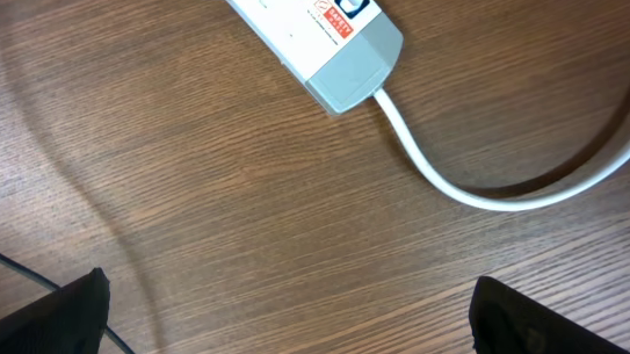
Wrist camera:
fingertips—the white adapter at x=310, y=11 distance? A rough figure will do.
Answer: From the end effector fingertips to the white adapter at x=310, y=11 it is 17 centimeters.
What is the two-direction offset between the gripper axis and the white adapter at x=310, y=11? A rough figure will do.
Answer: Aligning the claw with the white adapter at x=310, y=11 in gripper coordinates takes 1 centimeter right and 6 centimeters up.
